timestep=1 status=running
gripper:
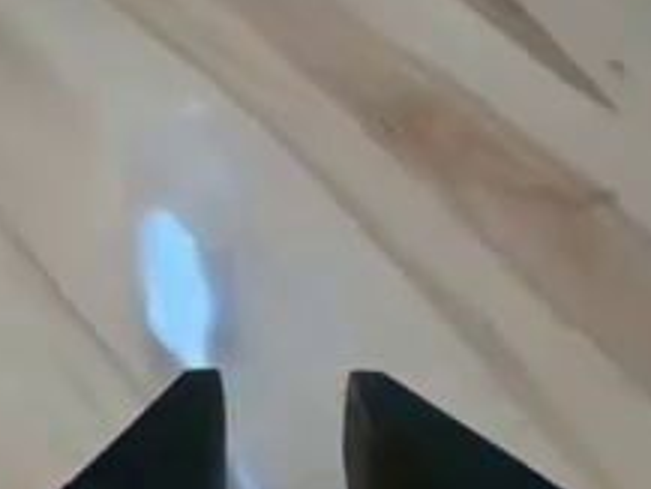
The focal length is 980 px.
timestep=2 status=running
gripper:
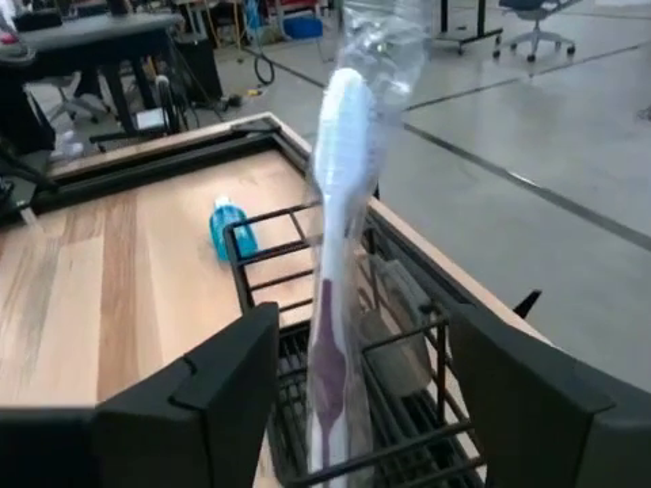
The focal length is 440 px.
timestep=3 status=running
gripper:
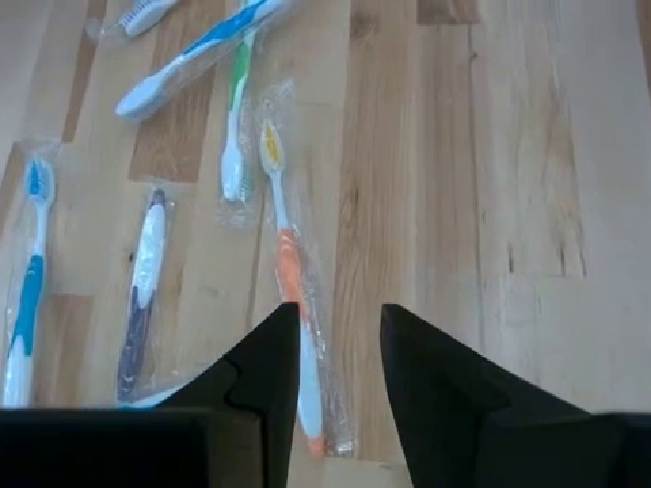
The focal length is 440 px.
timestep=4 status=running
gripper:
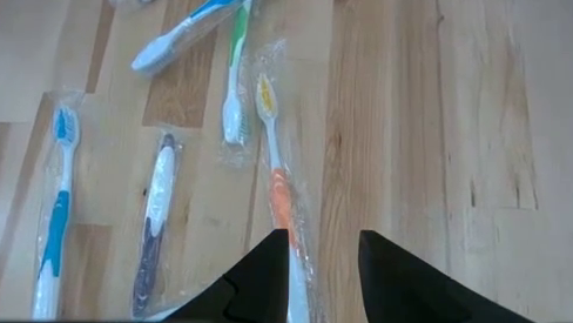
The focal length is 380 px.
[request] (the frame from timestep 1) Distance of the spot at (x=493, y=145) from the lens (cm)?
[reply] 23cm
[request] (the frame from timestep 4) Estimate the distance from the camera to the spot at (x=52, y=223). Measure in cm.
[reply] 25cm
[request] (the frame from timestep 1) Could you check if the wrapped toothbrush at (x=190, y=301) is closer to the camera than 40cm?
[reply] Yes
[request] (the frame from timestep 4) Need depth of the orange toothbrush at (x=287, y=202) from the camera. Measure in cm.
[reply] 25cm
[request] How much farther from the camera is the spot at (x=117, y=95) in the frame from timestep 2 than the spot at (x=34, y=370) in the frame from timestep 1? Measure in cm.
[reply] 300cm
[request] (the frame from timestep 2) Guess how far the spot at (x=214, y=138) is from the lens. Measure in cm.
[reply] 63cm
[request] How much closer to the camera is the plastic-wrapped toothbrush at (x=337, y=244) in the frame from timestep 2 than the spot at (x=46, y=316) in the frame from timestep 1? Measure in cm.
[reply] 8cm
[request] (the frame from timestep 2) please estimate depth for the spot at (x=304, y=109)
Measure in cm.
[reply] 357cm
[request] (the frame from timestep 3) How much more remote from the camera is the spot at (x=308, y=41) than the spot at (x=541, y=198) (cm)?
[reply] 4cm
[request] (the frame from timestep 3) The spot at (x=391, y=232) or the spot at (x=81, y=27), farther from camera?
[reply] The spot at (x=81, y=27)
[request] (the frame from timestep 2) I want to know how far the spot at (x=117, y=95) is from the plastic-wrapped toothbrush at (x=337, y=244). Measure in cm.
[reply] 360cm
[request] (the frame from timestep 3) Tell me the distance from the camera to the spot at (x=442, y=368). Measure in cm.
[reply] 7cm
